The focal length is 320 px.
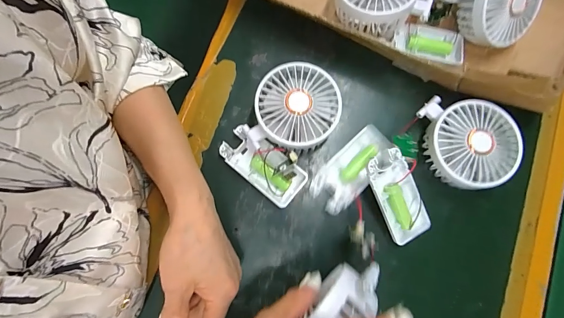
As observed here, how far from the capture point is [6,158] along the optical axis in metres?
0.15

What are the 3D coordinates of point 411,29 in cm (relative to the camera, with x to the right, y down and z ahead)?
(15.0, -15.0, 36.5)

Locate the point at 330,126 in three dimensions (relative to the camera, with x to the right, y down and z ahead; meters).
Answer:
(0.049, -0.032, 0.314)

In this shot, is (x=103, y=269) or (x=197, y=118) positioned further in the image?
(x=197, y=118)

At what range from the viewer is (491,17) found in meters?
0.32

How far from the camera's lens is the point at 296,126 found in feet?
1.03

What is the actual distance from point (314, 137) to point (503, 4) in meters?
0.24

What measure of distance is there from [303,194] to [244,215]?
0.219 ft

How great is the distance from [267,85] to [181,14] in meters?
1.21

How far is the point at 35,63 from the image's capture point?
0.514 ft

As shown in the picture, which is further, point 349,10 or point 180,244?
point 349,10

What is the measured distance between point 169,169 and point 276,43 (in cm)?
19.9

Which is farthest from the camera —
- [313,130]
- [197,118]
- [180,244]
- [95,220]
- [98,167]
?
[197,118]

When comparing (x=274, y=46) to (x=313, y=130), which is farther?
(x=274, y=46)

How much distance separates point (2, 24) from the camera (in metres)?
0.14

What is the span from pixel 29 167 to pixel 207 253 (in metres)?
0.13

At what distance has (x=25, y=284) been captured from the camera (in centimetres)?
19.5

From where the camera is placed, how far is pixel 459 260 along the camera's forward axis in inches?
13.27

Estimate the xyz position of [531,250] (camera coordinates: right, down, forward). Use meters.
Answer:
(0.265, 0.097, 0.335)

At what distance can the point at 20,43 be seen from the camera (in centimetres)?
15.0

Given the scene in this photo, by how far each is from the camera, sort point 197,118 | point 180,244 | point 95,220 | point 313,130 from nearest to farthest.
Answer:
point 95,220 → point 180,244 → point 313,130 → point 197,118

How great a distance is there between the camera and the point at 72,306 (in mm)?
227

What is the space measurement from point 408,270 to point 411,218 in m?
0.06
